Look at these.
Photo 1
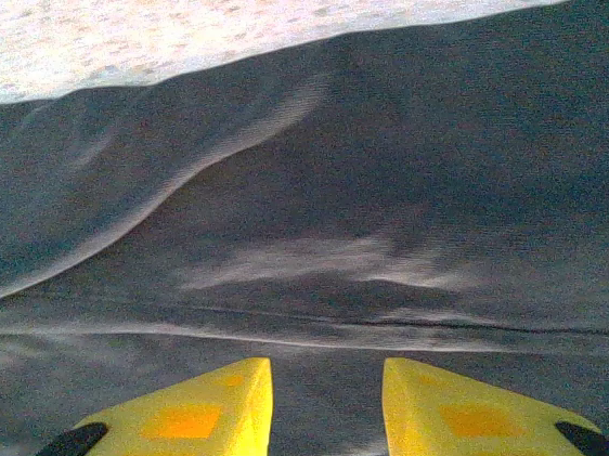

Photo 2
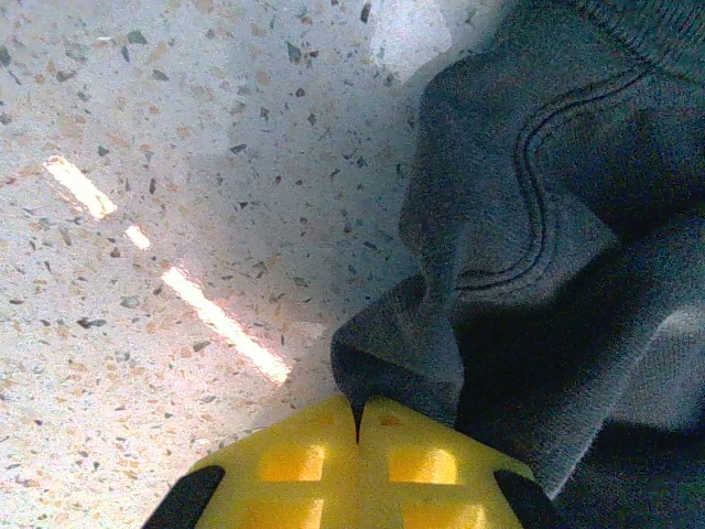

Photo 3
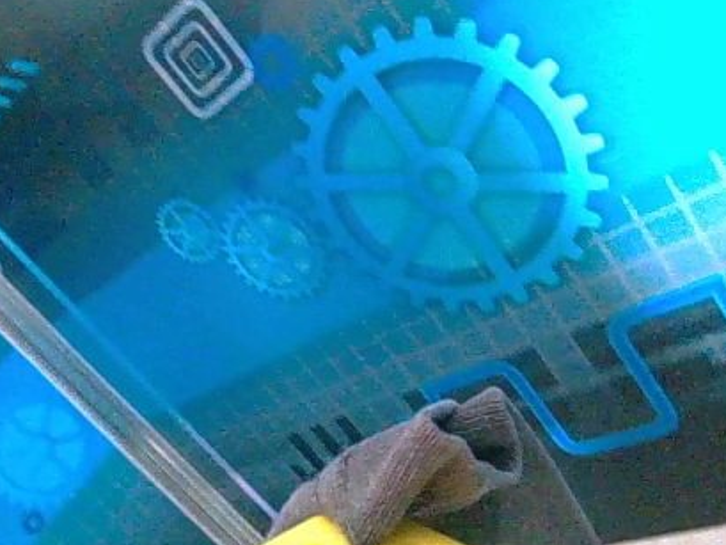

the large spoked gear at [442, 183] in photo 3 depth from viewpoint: 64 cm
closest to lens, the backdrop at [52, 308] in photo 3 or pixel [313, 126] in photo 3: pixel [313, 126] in photo 3
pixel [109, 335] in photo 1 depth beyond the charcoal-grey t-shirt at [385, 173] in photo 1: 6 cm
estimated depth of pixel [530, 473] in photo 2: 6 cm
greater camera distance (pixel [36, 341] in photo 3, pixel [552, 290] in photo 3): pixel [36, 341] in photo 3
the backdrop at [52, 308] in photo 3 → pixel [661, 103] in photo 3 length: 77 cm
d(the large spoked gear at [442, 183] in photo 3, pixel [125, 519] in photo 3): 66 cm
